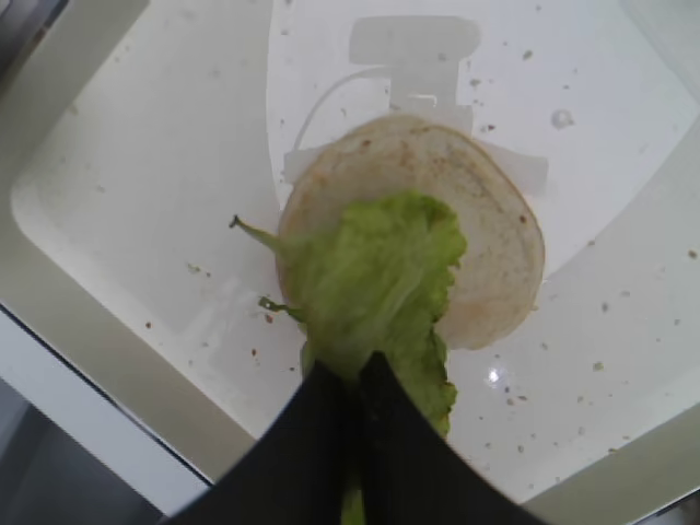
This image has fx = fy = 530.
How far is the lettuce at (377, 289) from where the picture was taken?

11.4 centimeters

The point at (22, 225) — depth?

20.8 centimeters

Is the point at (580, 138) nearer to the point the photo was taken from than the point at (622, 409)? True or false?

true

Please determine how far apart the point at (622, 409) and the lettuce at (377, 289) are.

14.3 centimeters

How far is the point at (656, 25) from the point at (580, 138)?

3.8 centimeters

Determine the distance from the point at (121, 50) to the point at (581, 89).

15.0 centimeters

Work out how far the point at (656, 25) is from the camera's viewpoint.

16.0 centimeters

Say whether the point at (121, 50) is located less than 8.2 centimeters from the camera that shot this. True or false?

false

